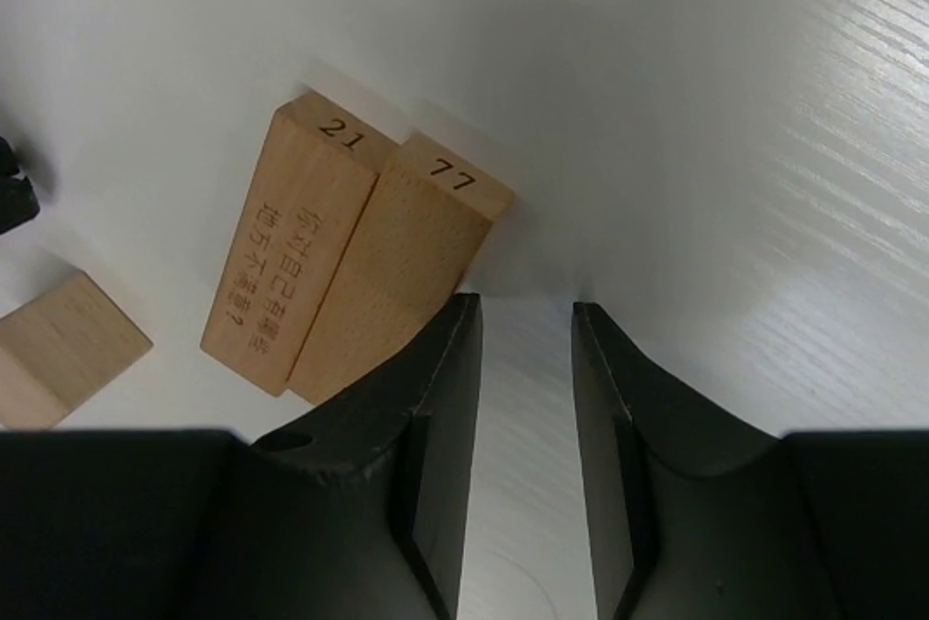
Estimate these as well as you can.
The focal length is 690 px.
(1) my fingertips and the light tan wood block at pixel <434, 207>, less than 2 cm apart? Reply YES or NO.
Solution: NO.
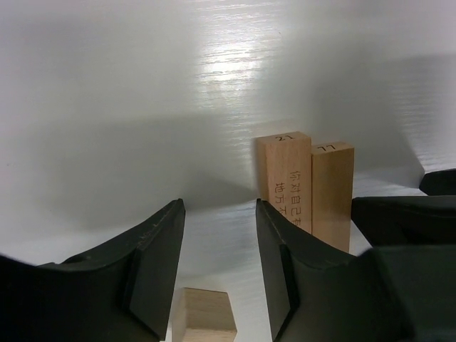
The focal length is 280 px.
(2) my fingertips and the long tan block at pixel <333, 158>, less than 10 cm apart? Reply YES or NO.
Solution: YES.
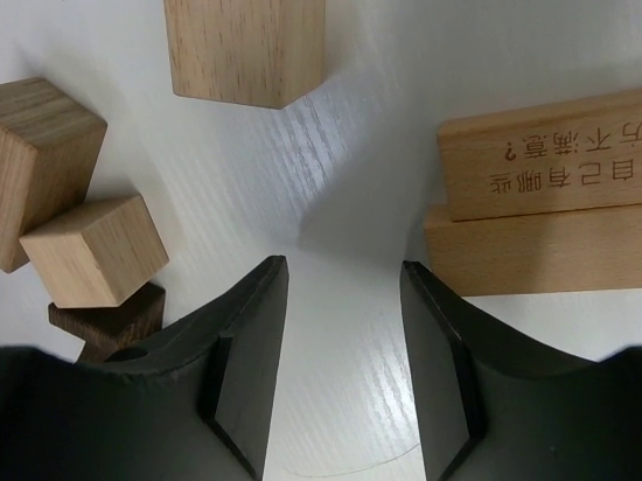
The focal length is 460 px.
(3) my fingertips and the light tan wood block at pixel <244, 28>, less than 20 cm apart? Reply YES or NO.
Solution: YES.
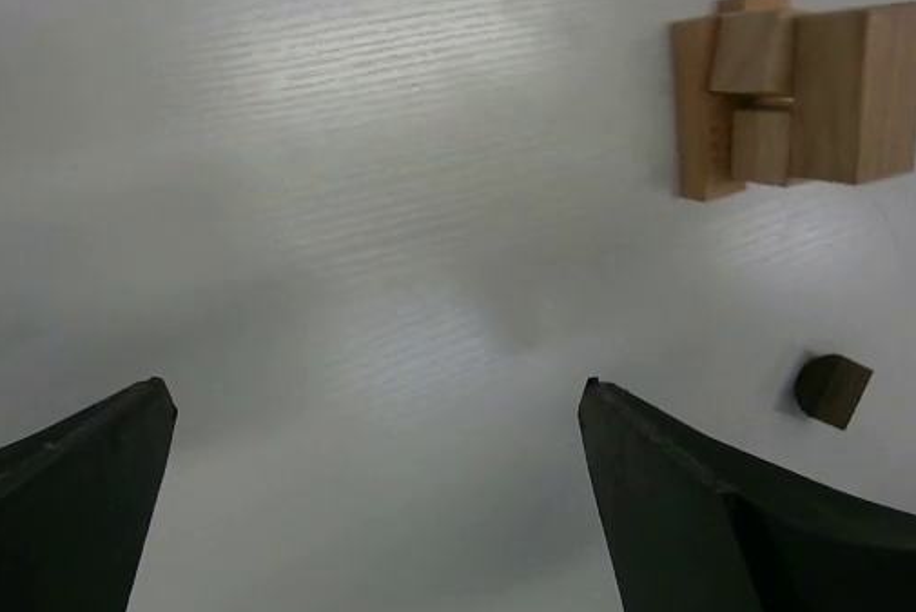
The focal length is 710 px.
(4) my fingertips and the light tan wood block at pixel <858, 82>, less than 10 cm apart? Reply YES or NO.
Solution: NO.
